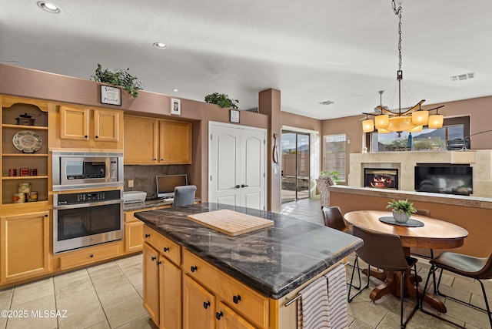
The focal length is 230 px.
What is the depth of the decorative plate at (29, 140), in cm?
268.8
